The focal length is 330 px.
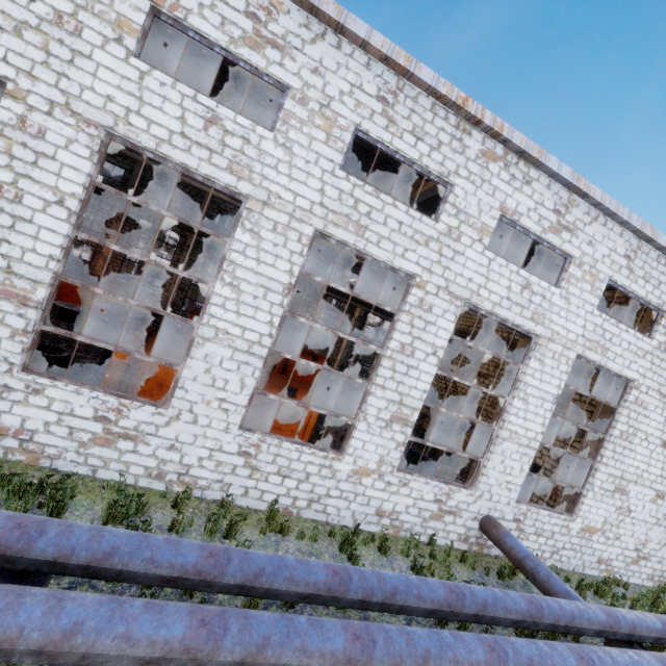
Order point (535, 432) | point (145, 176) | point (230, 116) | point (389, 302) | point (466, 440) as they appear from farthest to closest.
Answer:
point (389, 302) > point (145, 176) > point (466, 440) > point (535, 432) > point (230, 116)

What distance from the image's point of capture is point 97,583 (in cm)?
512

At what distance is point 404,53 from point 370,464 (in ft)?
32.9

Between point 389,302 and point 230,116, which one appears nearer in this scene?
point 230,116

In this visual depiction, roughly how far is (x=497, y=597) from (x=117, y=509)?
7476mm

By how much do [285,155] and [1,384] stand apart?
747 centimetres

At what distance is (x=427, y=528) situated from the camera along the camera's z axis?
9805mm

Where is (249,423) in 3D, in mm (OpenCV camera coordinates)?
(-2744, 2948, 10906)

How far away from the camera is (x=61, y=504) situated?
593 centimetres

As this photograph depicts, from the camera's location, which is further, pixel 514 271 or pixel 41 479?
pixel 514 271

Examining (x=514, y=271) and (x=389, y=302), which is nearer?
(x=514, y=271)

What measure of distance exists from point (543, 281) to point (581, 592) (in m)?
9.42

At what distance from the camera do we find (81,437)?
7.11 meters

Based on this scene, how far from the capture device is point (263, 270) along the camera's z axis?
25.0ft

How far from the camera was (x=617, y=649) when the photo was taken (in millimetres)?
6277

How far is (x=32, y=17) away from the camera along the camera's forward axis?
5.98m

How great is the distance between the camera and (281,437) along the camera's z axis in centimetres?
841

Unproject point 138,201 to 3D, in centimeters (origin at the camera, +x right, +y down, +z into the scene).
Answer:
(-403, -273, 692)

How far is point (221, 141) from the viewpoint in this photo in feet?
23.1

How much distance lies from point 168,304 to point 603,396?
24.4 m

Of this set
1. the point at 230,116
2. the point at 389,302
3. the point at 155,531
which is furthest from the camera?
the point at 389,302

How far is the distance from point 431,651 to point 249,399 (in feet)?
18.4

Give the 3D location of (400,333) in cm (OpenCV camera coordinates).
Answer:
(176, 1, 872)
